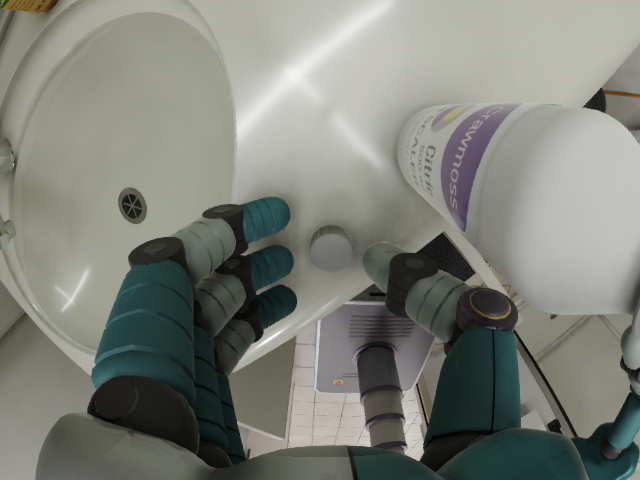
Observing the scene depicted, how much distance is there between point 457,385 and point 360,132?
0.17m

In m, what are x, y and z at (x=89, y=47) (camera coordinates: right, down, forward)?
(-0.235, -0.197, 0.162)

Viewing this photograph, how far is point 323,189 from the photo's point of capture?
0.20 m

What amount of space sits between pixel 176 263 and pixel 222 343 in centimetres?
7.5

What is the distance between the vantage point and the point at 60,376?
65.9 centimetres

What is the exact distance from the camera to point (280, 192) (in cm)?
20.6

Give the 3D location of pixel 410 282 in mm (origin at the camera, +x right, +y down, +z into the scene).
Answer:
(52, 24, 151)

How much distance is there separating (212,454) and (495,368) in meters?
0.11

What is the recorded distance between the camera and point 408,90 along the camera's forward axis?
17.0cm

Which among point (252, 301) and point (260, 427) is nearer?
point (252, 301)

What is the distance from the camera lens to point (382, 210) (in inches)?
8.27

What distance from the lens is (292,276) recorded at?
0.24 m

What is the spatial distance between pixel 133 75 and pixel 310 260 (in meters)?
0.28

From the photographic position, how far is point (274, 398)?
0.64m

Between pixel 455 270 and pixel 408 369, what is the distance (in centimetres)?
53.6

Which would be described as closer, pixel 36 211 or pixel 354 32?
pixel 354 32

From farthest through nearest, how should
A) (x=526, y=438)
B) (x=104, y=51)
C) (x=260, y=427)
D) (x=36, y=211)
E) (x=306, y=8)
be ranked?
1. (x=260, y=427)
2. (x=36, y=211)
3. (x=104, y=51)
4. (x=306, y=8)
5. (x=526, y=438)

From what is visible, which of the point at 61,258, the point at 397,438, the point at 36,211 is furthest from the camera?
the point at 397,438

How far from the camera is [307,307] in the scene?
253mm

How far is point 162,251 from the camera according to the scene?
108 mm

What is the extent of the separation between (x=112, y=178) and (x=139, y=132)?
96mm

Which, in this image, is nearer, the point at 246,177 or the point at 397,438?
the point at 246,177

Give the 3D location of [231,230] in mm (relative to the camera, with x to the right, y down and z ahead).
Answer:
(-49, -5, 148)
